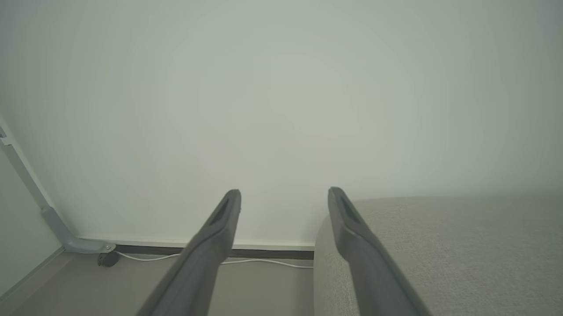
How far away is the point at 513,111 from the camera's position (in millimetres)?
480

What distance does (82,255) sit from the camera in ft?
2.848

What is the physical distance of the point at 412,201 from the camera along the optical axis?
456mm

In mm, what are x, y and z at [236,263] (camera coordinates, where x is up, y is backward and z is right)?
(-329, -790, -158)

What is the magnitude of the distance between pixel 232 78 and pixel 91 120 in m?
0.444

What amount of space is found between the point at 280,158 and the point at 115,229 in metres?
0.723

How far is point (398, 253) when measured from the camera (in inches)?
12.63

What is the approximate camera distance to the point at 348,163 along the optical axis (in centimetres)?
59.6

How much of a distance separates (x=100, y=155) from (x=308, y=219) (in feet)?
2.244

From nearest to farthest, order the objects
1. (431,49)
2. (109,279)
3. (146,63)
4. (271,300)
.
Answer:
1. (431,49)
2. (146,63)
3. (271,300)
4. (109,279)

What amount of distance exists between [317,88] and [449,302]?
1.502 feet

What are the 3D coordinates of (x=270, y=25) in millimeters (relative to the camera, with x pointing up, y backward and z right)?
(318, -456, -20)

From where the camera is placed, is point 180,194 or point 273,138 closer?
point 273,138

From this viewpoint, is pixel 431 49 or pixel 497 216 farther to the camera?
pixel 431 49

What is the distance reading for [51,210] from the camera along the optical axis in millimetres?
757

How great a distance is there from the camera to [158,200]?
28.73 inches

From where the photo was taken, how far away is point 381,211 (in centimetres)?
42.5

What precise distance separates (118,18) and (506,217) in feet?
2.887

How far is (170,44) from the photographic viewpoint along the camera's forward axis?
1.618 feet

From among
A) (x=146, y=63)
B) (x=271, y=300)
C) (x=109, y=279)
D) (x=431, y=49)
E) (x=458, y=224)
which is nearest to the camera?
(x=458, y=224)

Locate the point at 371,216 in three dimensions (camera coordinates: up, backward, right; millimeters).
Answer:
(-82, -416, 179)

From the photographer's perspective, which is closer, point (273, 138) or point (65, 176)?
point (273, 138)

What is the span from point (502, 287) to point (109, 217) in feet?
3.471
